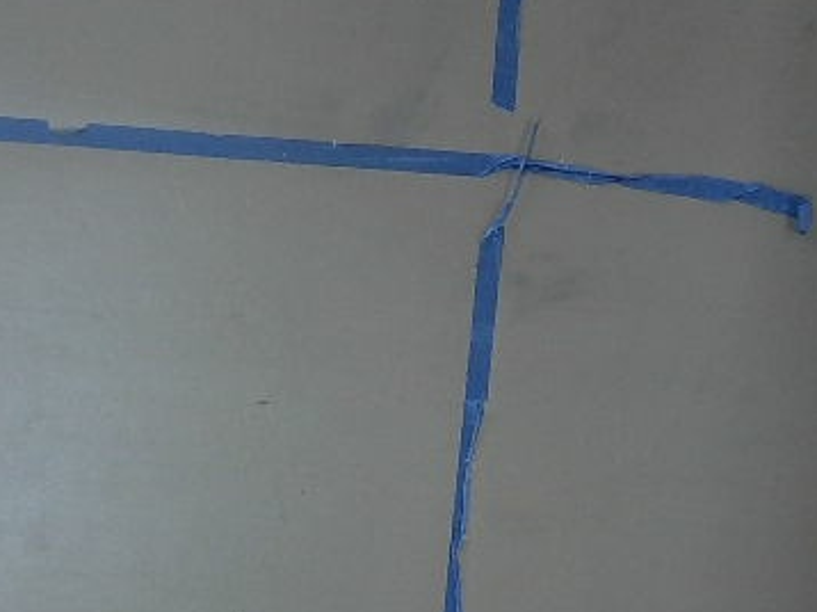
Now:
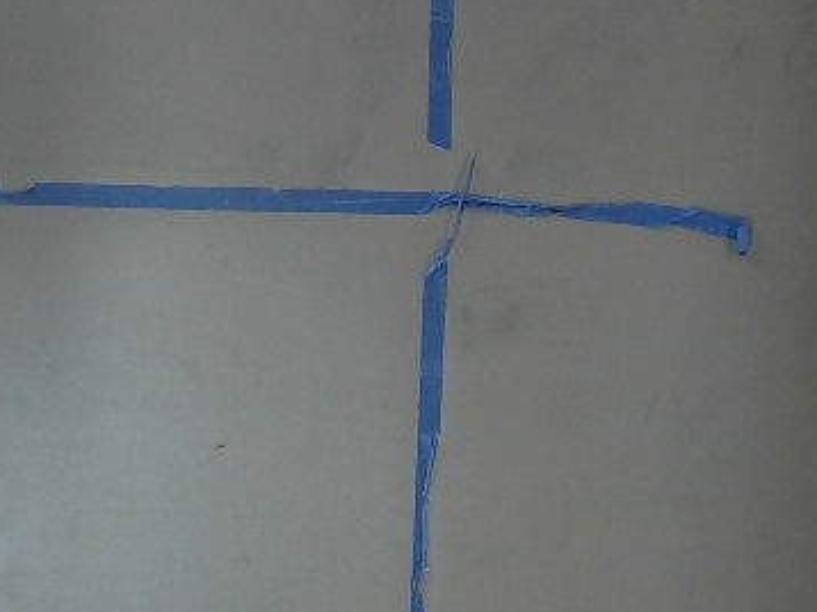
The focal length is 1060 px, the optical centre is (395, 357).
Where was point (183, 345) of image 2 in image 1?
[231, 298]
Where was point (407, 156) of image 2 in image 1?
[469, 116]
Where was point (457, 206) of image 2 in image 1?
[518, 170]
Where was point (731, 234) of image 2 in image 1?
[791, 212]
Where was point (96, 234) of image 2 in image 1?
[148, 179]
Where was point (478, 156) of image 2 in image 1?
[541, 120]
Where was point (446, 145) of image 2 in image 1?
[509, 106]
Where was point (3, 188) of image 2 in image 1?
[53, 127]
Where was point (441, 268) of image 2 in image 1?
[498, 232]
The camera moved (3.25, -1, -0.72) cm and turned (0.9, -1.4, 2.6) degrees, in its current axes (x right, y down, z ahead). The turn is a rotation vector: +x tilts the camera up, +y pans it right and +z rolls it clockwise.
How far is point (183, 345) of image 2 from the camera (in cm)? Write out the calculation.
Match in image 1: (231, 298)
Lens distortion: small
Corrected for the turn = (231, 298) rotated by (-0.9, 1.4, -2.6) degrees = (255, 322)
Disparity in x = 255 - 183 = 72 px
Pixels from centre = 255 - 395 = -140 px
Depth = (focal length * move right - pixels from centre * move ahead) / disparity = (1060 * 3.25 - (-140) * (-0.72)) / 72 = (3445 - 100.8) / 72 = 3344.2 / 72 = 46.4 cm
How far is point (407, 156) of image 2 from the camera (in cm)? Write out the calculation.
Match in image 1: (469, 116)
Lens distortion: small
Corrected for the turn = (469, 116) rotated by (-0.9, 1.4, -2.6) degrees = (484, 129)
Disparity in x = 484 - 407 = 77 px
Pixels from centre = 484 - 395 = 89 px
Depth = (focal length * move right - pixels from centre * move ahead) / disparity = (1060 * 3.25 - 89 * (-0.72)) / 77 = (3445 - (-64.08)) / 77 = 3509.08 / 77 = 45.6 cm
